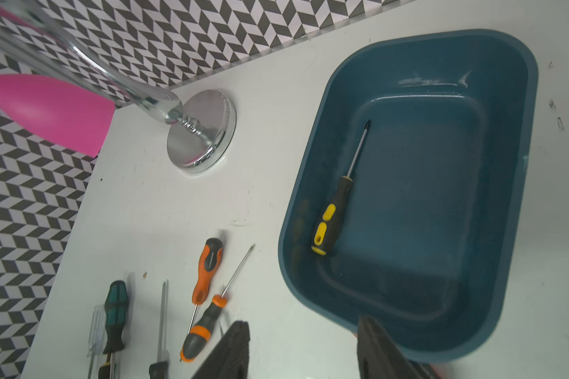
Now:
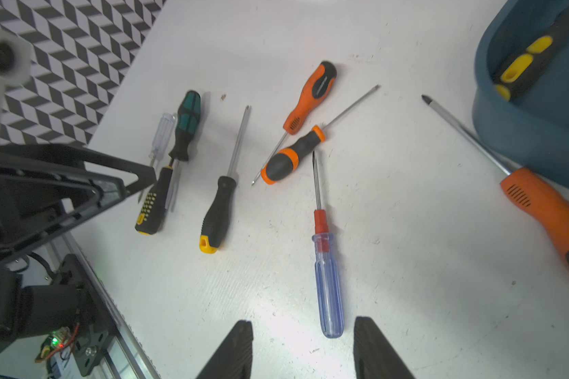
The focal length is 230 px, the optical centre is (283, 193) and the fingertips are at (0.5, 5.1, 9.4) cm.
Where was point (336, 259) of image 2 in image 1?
out of view
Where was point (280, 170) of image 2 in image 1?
[194, 348]
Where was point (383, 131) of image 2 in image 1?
[264, 286]
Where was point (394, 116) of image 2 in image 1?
[269, 270]
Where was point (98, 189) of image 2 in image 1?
out of view
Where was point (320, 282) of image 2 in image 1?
out of view
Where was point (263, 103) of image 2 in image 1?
[176, 275]
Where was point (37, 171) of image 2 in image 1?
out of view
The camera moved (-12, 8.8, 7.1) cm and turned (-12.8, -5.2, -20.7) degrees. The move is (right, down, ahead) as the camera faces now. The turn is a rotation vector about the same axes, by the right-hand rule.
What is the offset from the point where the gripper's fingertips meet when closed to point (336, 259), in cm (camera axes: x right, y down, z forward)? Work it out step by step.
Same point in image 1: out of view, so can't triangulate
Estimated depth ≈ 20.8 cm
Right of the camera ≈ 4.8 cm
Down from the camera ≈ 5.5 cm
From the fingertips = (right, down, depth) - fingertips = (4.8, 5.5, 20.8) - (0.5, 5.1, 9.4) = (4.3, 0.4, 11.4) cm
Would the fingertips close on that exact spot? no
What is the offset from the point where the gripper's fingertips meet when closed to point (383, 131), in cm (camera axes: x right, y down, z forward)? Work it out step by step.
Same point in image 1: (264, 286)
Lens distortion: small
Corrected for the turn = (264, 286) rotated by (12.8, 5.2, 20.7) degrees = (264, 223)
Disparity in x = 264 - 383 = -119 px
Pixels from centre = 264 - 283 = -19 px
Depth = (focal length * move right - pixels from centre * move ahead) / disparity = (230 * (-12) - (-19) * 7.1) / (-119) = (-2760 - (-134.9)) / (-119) = -2625.1 / (-119) = 22.1 cm
Right of the camera ≈ 9.6 cm
Down from the camera ≈ -5.6 cm
From the fingertips = (right, down, depth) - fingertips = (9.6, -5.6, 22.1) - (0.5, 5.1, 9.4) = (9.1, -10.7, 12.7) cm
Would the fingertips close on that exact spot? no
